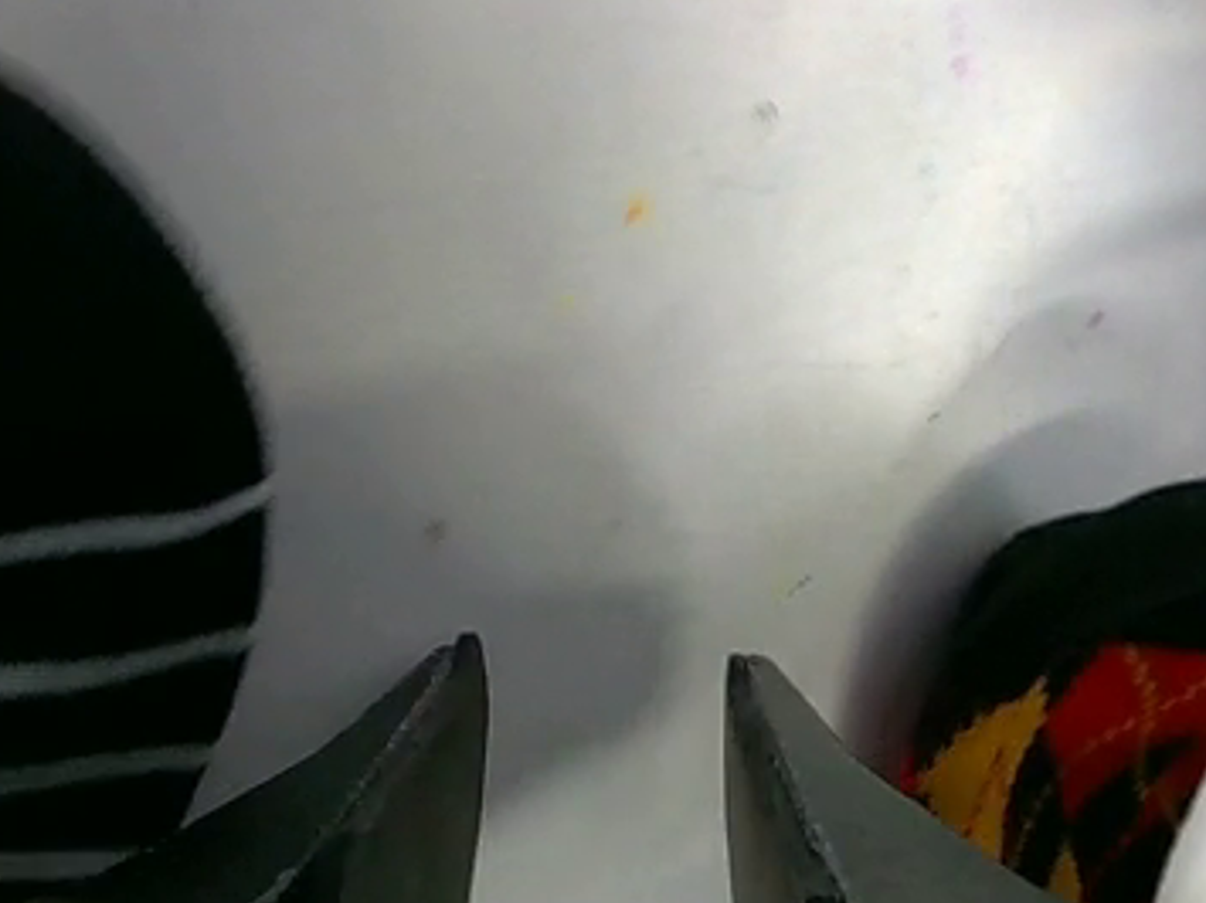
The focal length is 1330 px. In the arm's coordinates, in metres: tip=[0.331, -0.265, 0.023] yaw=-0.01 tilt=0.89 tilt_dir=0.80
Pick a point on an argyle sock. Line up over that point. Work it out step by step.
Argyle sock: pixel (1112, 639)
Where the gripper would land: (534, 647)
Gap right in the picture ≈ 0.101 m
Gap up in the picture ≈ -0.018 m
Picture right, in the arm's axes = (cos(yaw), sin(yaw)) = (cos(-0.01), sin(-0.01)) = (1.000, -0.010)
Picture up, in the arm's axes = (-sin(yaw), cos(yaw)) = (0.010, 1.000)
Move = gap right * picture right + gap up * picture up = 0.101 * (1.000, -0.010) + (-0.018) * (0.010, 1.000) = (0.101, -0.019) m
Goal = tip + move = (0.331, -0.265) + (0.101, -0.019) = (0.432, -0.284) m
Distance to move = sqrt(0.101^2 + (-0.019)^2) = 0.103 m
Lined up already (within 0.02 m)? 0.103 >= 0.02, so no
